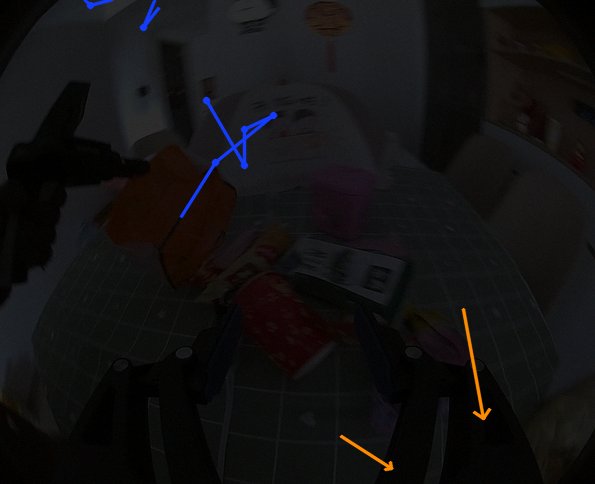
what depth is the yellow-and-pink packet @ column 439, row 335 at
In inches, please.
6.6

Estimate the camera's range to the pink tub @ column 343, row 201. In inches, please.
11.6

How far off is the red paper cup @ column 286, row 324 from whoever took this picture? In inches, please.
7.1

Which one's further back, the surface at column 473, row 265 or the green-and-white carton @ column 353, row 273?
surface at column 473, row 265

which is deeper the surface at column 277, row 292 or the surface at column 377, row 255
surface at column 377, row 255

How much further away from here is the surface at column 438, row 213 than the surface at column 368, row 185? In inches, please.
4.0

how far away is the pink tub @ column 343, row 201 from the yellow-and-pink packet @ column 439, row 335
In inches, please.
7.9

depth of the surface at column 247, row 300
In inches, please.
7.8

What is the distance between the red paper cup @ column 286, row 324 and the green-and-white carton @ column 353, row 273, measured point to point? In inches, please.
3.7

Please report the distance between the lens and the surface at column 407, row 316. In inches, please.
8.5

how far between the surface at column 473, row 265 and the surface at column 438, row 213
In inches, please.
5.8

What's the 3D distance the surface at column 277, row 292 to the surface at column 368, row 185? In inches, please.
7.6

